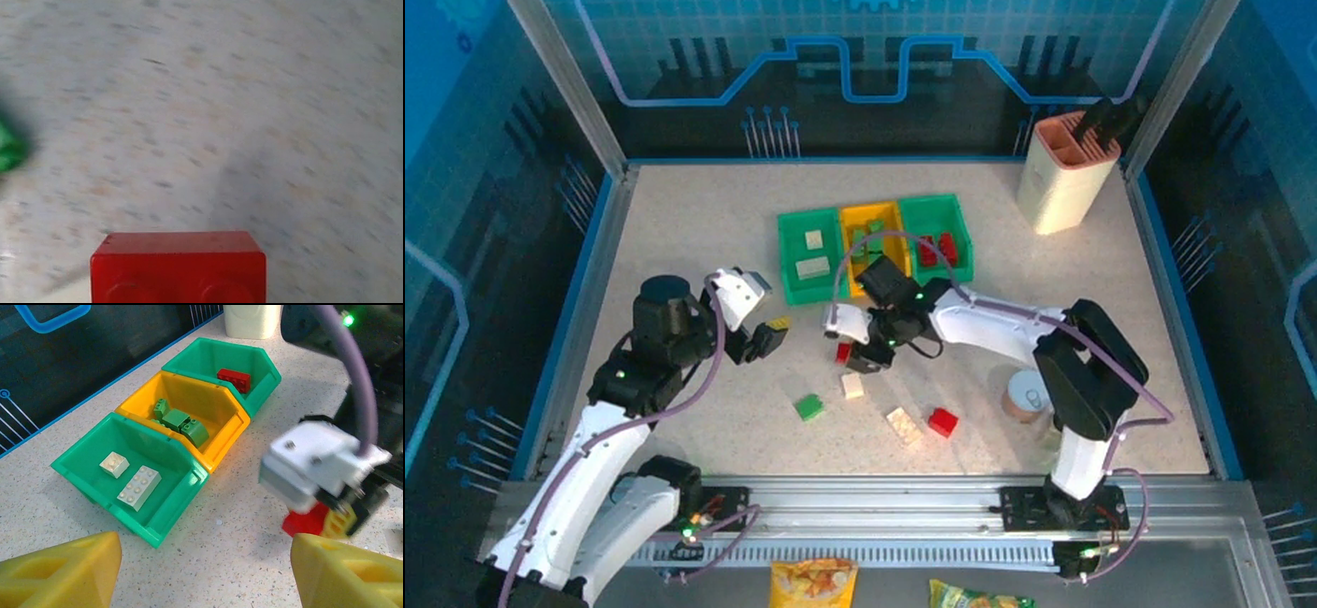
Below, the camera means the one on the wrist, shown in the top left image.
depth reading for the point at (174, 101) = 16.3cm
spatial distance the point at (25, 273) to the point at (105, 107) = 6.9cm
distance camera to the point at (199, 109) = 16.2cm
camera depth of the point at (193, 221) = 15.3cm
distance camera to the point at (297, 280) = 14.9cm
